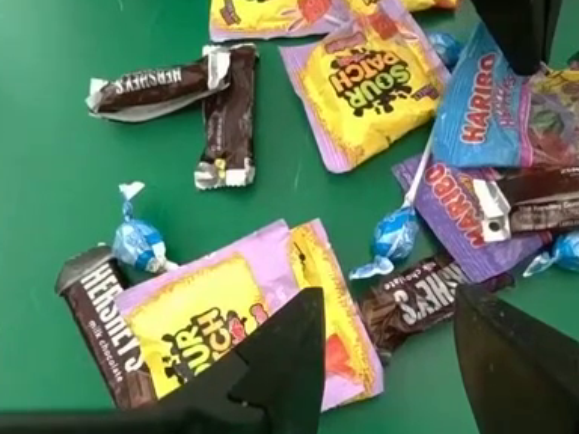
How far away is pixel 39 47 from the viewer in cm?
30.3

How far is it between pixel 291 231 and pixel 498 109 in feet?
0.37

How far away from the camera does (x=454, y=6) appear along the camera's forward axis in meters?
0.28

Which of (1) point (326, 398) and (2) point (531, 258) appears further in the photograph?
(2) point (531, 258)

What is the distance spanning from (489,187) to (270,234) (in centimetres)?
10.1

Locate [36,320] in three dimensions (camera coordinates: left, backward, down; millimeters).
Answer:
(115, -235, 47)

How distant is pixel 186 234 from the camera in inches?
9.61

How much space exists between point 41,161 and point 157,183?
6.5 cm

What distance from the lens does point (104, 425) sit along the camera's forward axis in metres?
0.04

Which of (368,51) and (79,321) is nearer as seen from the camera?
(79,321)

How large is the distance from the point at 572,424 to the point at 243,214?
19.8 centimetres

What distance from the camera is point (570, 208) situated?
199 mm

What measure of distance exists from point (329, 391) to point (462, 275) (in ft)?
0.25

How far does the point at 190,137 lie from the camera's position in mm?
266

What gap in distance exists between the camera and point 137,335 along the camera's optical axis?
0.21 m

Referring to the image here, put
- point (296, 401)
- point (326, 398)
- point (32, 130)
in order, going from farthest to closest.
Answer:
1. point (32, 130)
2. point (326, 398)
3. point (296, 401)

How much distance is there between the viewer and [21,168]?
27.0 cm

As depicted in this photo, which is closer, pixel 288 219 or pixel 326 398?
pixel 326 398

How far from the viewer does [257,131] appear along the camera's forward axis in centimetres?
26.4

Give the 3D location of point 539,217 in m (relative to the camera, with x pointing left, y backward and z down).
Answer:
(-0.107, -0.201, 0.000)

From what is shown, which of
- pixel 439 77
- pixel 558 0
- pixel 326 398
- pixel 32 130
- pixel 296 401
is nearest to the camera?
pixel 296 401

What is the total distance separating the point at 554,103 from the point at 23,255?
0.27 metres

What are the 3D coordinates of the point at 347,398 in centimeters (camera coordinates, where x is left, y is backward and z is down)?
(-2.3, -19.1, 7.2)
